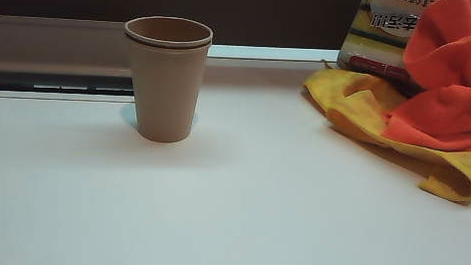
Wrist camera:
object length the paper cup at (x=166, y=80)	0.12m
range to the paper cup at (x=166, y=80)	0.39m
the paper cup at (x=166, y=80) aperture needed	0.06m
